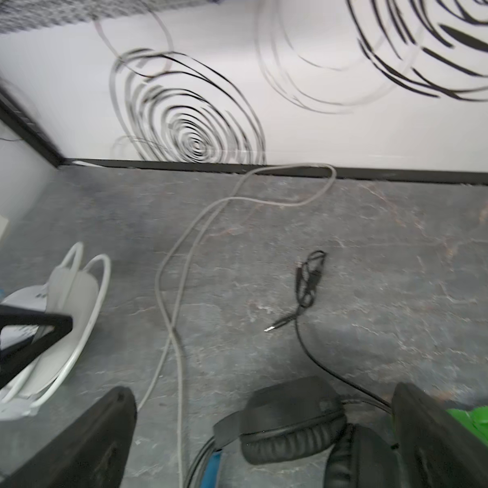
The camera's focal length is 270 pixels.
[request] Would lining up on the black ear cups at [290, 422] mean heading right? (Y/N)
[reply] Y
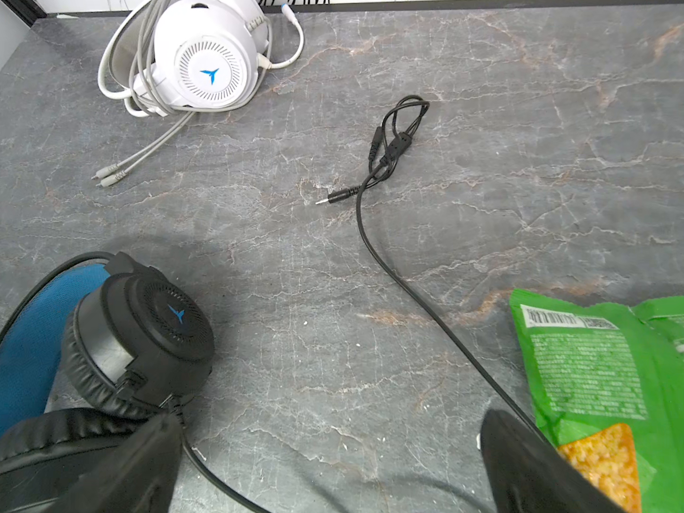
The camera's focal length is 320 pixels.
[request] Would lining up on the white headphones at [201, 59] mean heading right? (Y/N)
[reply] N
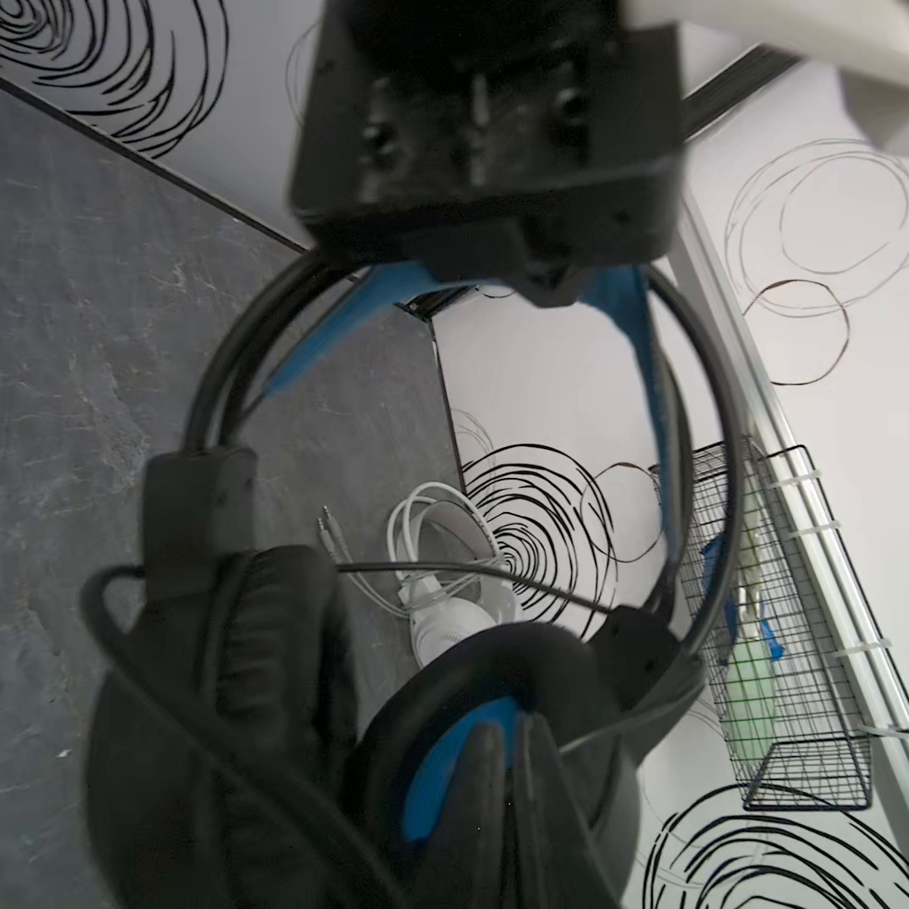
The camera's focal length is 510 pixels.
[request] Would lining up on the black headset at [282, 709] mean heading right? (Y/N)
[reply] N
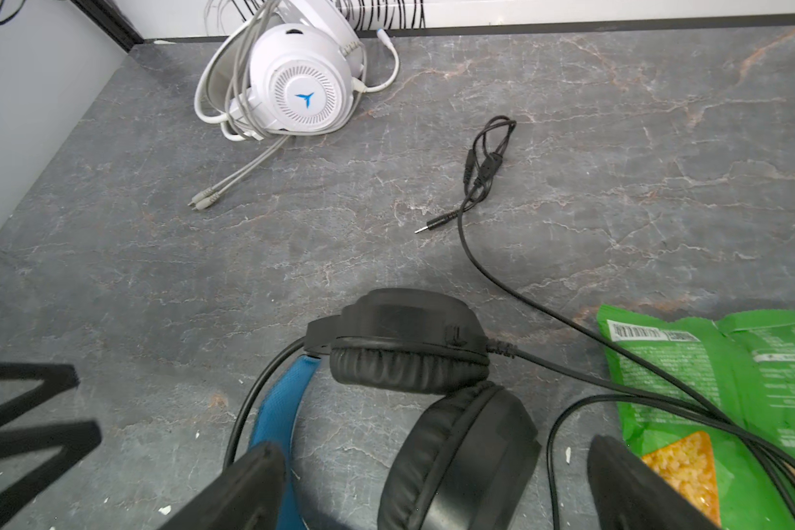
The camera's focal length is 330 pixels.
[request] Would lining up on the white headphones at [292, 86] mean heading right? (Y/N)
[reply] N
